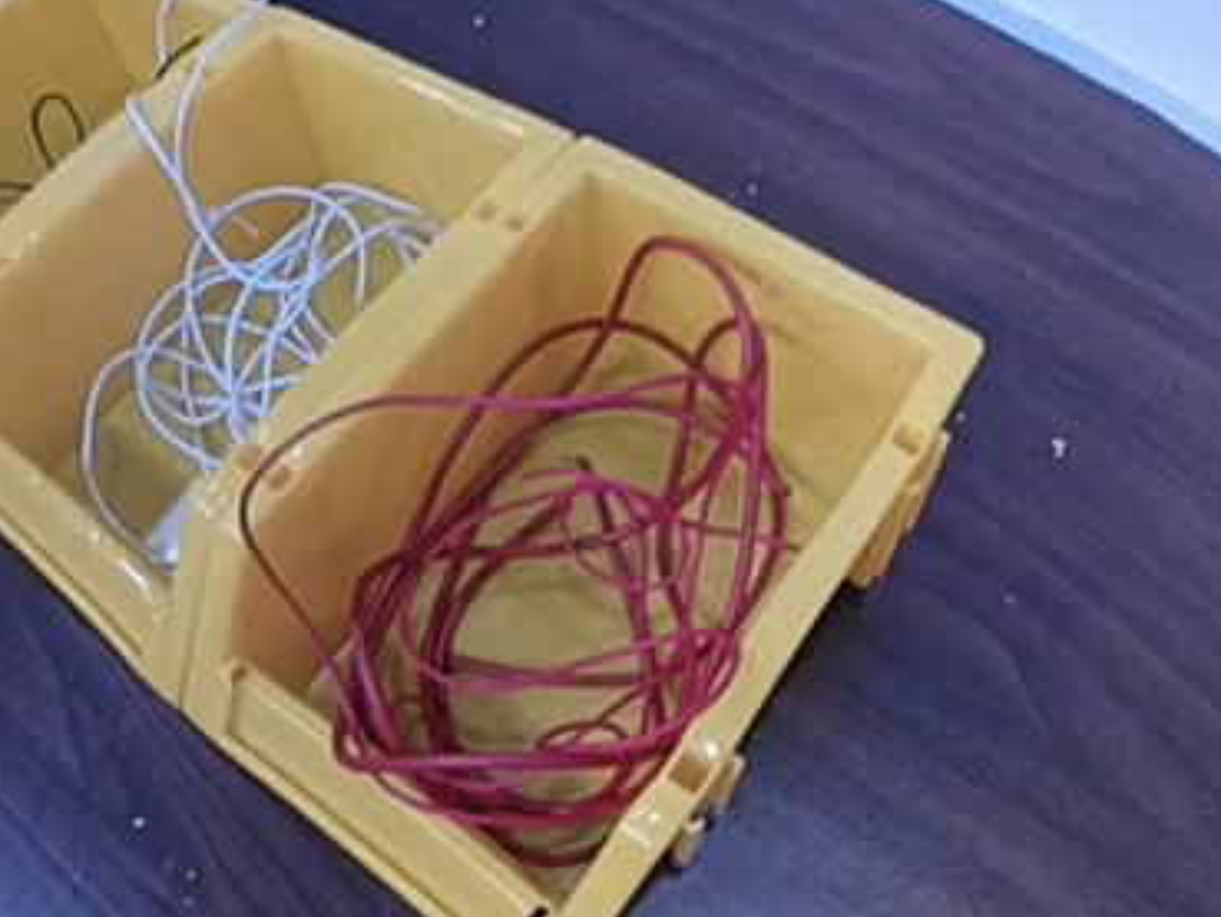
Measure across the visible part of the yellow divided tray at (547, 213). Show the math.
Actual size: about 18.1 cm
Opposite edges: (149, 684), (530, 118)
Size in pixels = sqrt((530 - 149)^2 + (684 - 118)^2) = 682 px
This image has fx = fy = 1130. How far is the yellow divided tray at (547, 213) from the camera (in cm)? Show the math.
Depth = focal length * actual size / size in pixels = 1130 * 18.1 / 682 = 30.0 cm
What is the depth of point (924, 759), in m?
0.274
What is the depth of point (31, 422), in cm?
33.4
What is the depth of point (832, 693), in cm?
28.7
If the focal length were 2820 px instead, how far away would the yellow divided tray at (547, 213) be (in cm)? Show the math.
Depth = focal length * actual size / size in pixels = 2820 * 18.1 / 682 = 74.8 cm
